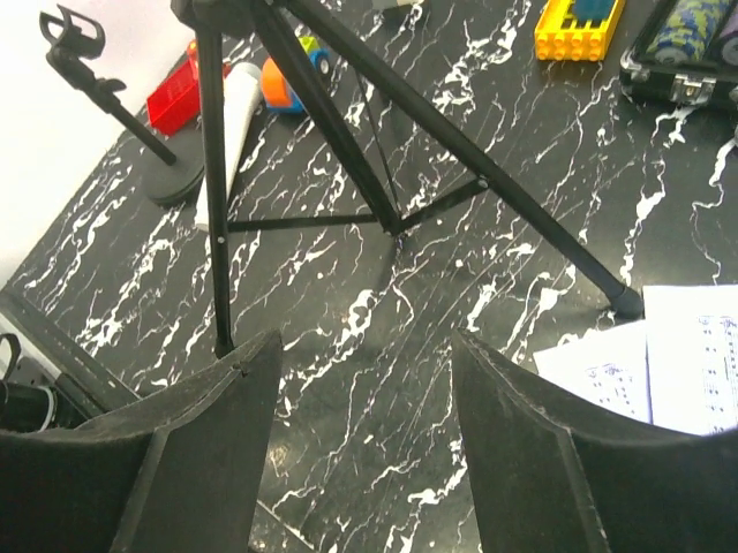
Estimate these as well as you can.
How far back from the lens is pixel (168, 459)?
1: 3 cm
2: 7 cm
2: 7 cm
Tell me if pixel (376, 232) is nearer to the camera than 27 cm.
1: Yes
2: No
2: No
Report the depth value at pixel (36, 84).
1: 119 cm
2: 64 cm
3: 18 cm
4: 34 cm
2: 64 cm
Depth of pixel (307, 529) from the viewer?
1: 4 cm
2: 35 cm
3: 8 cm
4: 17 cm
2: 35 cm
